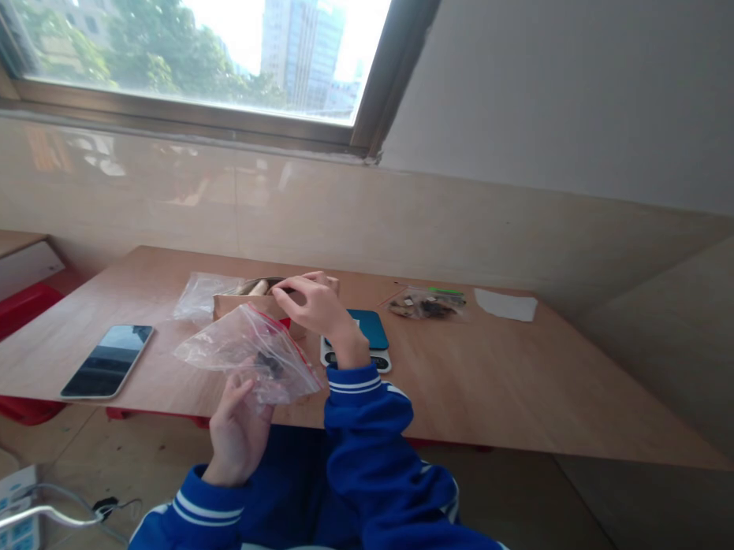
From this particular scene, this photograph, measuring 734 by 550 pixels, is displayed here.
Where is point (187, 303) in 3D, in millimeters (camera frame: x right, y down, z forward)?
(-349, 75, 424)

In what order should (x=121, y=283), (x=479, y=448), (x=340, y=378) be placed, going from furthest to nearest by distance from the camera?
1. (x=479, y=448)
2. (x=121, y=283)
3. (x=340, y=378)

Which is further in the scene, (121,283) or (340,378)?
(121,283)

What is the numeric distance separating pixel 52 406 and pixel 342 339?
3.585 feet

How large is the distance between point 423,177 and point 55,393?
844 millimetres

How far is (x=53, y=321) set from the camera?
33.6 cm

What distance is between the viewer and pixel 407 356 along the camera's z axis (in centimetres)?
54.8

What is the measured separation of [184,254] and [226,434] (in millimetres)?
641

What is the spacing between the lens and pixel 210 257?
66.2 cm

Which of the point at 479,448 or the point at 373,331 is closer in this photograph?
the point at 373,331

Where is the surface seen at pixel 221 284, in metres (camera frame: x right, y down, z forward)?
(-0.304, 0.027, 0.475)

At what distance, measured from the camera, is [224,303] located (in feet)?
0.95

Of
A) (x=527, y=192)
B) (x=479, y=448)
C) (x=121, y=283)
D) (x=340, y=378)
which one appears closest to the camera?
(x=340, y=378)

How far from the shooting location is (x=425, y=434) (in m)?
0.42

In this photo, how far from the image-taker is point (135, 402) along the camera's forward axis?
0.972ft

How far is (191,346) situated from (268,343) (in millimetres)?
83

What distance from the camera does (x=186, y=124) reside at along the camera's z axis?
447 millimetres

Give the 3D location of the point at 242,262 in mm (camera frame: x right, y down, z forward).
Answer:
(-365, -48, 681)

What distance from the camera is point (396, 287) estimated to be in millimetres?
759

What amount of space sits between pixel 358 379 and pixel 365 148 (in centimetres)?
56.5

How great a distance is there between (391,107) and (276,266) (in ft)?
1.74

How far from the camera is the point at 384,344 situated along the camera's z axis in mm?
530
